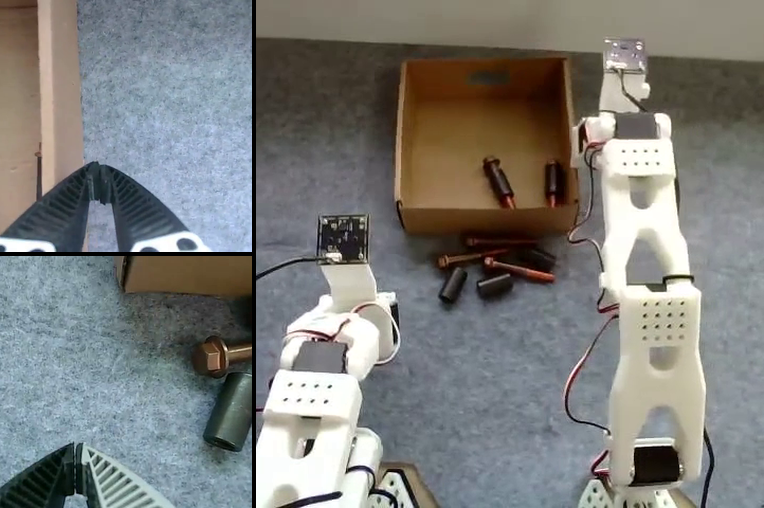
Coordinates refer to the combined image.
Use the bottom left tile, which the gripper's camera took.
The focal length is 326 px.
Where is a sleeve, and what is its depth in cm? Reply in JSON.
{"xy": [234, 411], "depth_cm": 14.0}
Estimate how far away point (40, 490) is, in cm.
10.1
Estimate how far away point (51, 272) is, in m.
0.163
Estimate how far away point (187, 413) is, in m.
0.152
